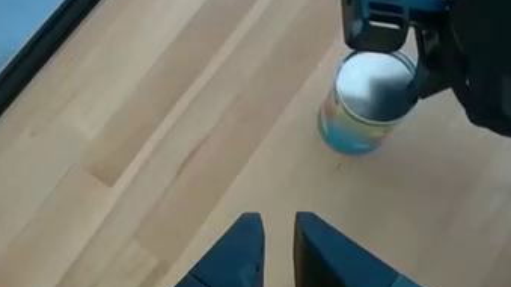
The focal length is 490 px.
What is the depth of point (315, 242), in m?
0.09
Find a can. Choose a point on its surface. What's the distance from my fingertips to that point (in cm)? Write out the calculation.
Where the fingertips would meet: at (273, 235), depth: about 11.0 cm
Can: at (370, 100), depth: about 38.2 cm
Forward = object depth - fingertip depth = 38.2 - 11.0 = 27.2 cm
Right of the fingertips: about 10.1 cm
Down from the fingertips: about -5.8 cm
Distance = sqrt(forward^2 + right^2 + down^2) = sqrt(27.2^2 + 10.1^2 + (-5.8)^2) = 29.6 cm
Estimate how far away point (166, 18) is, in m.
0.53
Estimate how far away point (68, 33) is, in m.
0.53
